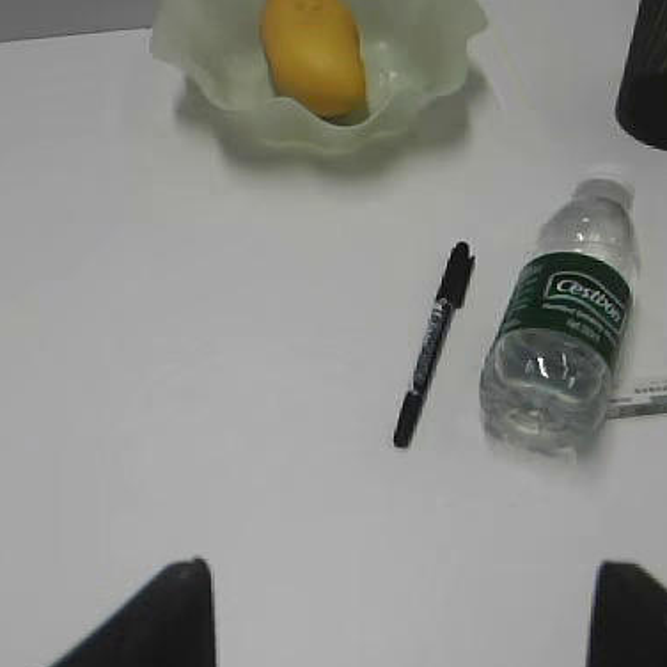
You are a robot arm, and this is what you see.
Prompt: Of the pen seen at column 456, row 279 and the mango, which sits deeper in the scene?
Response: The mango

Prompt: I'm curious how wide the bottle is. I need it in inches. A rough figure will do.
Response: 2in

Prompt: Distance of the pen seen at column 456, row 279 relative to the mango seen at column 311, row 36? I need it in inches. A rough figure will do.
Response: 8in

Prompt: What distance is the bottle from the camera at? I need it in inches. A rough figure will do.
Response: 15in

